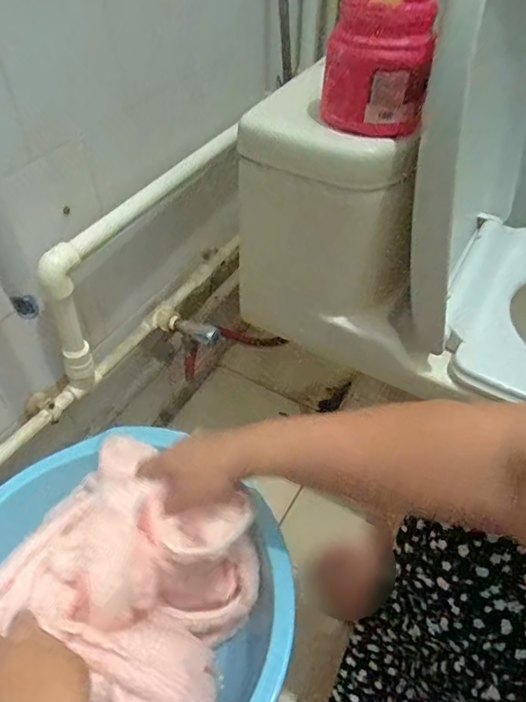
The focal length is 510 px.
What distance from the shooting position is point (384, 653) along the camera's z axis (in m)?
0.530

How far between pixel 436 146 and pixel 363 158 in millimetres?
82

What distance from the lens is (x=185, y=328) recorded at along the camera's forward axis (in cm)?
81.2

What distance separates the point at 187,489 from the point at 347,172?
0.345m

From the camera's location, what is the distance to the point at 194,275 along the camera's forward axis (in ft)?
2.867

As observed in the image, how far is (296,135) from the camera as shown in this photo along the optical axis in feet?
1.701

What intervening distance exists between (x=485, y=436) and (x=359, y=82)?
14.09 inches

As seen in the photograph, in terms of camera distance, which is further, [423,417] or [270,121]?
[270,121]

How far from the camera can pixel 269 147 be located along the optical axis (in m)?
0.530

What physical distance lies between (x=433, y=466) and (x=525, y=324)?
594 millimetres

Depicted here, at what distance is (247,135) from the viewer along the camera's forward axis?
0.536m

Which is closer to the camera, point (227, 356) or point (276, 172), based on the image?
point (276, 172)

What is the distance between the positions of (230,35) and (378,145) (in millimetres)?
466

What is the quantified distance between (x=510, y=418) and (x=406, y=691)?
342mm

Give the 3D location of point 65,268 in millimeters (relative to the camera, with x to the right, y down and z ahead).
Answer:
(-224, -93, 570)

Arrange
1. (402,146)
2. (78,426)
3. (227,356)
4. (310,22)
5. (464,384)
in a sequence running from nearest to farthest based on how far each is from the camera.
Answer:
(402,146) → (464,384) → (78,426) → (310,22) → (227,356)

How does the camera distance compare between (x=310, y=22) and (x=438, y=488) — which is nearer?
(x=438, y=488)

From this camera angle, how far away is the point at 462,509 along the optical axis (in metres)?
0.358

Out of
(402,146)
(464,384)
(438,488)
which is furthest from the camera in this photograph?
(464,384)

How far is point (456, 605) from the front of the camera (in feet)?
1.378

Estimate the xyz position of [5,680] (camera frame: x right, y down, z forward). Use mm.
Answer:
(-162, 207, 321)

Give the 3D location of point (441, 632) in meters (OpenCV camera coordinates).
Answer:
(0.148, 0.235, 0.436)

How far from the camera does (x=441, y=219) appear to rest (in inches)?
19.91
